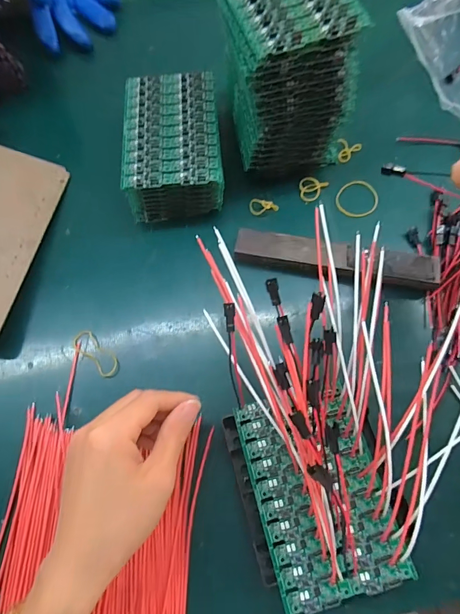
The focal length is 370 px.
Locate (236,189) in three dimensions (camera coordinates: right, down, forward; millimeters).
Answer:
(7, -126, 399)

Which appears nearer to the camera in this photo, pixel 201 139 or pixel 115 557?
pixel 115 557

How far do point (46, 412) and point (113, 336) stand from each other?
0.09m

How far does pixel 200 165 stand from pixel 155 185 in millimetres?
45

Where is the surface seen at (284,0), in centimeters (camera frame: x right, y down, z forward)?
(4.2, -23.7, 28.7)

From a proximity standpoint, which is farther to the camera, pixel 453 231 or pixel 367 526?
pixel 453 231

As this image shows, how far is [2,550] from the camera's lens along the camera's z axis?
0.939ft

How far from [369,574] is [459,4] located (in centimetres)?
51.4

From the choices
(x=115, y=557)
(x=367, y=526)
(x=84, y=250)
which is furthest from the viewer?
(x=84, y=250)

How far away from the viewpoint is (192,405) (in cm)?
25.0

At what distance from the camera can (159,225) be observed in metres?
0.39

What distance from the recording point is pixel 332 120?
344 mm

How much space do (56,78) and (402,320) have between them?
1.627ft

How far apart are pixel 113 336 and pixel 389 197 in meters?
0.31

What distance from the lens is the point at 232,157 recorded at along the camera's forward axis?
0.42 metres

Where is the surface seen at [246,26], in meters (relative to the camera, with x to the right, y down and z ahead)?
(0.013, -0.213, 0.281)

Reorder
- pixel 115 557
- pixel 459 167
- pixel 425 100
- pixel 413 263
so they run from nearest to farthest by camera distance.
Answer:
1. pixel 115 557
2. pixel 459 167
3. pixel 413 263
4. pixel 425 100

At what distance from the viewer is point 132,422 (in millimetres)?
227

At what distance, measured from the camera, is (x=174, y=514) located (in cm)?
28.9

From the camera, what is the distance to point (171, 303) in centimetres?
35.9

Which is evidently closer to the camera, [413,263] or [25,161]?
[413,263]

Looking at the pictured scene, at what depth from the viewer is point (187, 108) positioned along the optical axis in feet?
1.20

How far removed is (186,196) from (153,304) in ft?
0.36
